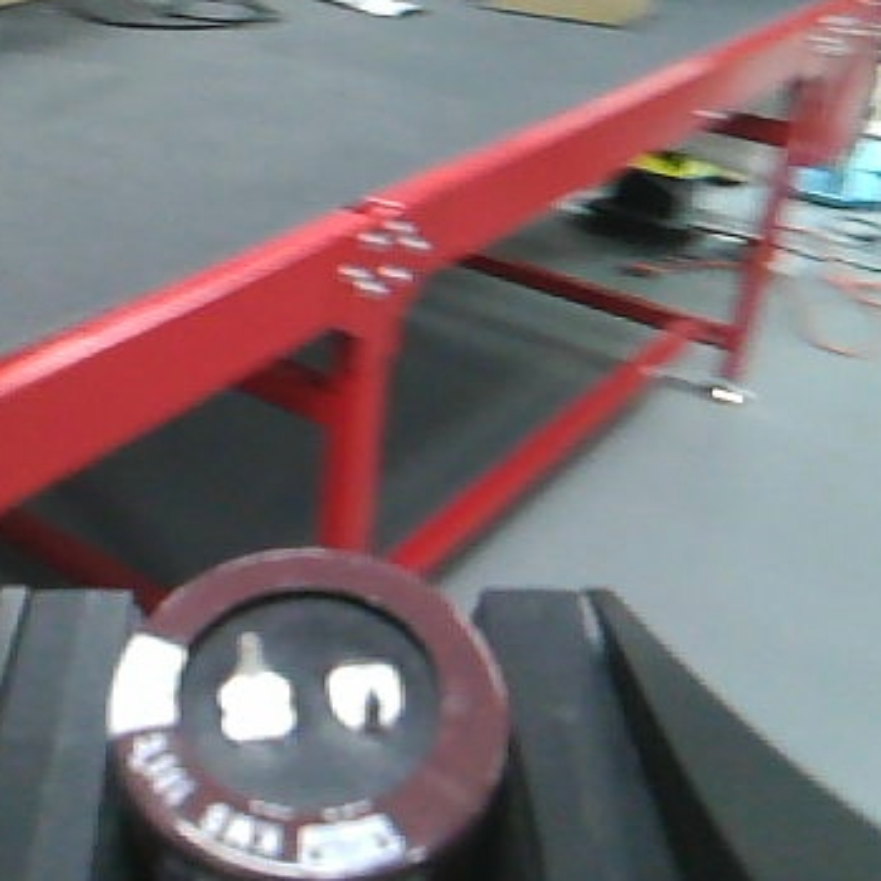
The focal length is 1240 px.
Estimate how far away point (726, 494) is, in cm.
301.0
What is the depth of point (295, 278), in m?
0.949
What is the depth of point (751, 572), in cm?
273.5
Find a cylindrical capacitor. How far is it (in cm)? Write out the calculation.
Pixel: (308, 708)
Opposite edges: (117, 767), (502, 767)
Apparent span = 502 − 117 = 385 px
True span ≈ 2.8 cm
Depth = focal length × true span ÷ apparent span = 1240 × 2.8 ÷ 385 = 9.0 cm
